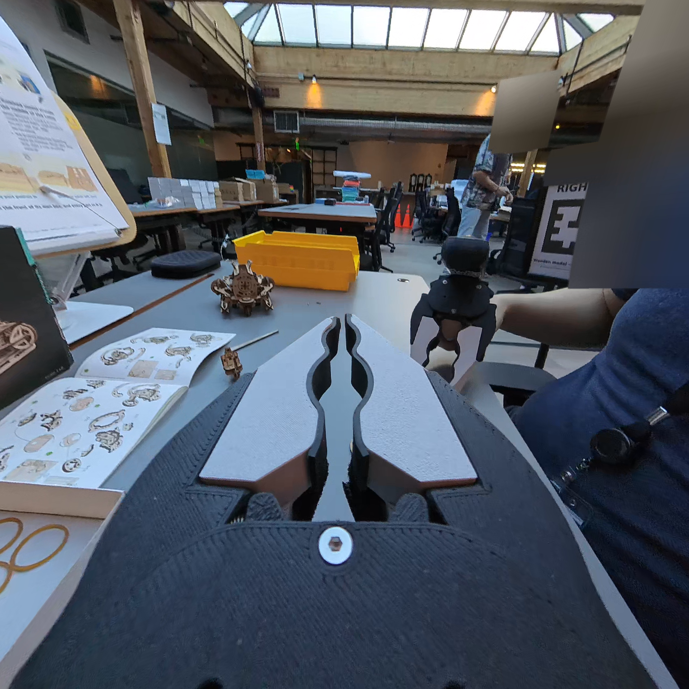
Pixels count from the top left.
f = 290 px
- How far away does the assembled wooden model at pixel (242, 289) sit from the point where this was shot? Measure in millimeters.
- 534 millimeters.
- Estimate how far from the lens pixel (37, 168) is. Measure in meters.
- 0.389 meters.
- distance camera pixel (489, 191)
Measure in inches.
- 107.5 inches.
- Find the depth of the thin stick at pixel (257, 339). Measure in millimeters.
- 458 millimeters.
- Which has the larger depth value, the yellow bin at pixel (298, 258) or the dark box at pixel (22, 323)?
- The yellow bin.
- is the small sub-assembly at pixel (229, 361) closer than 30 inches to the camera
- Yes.
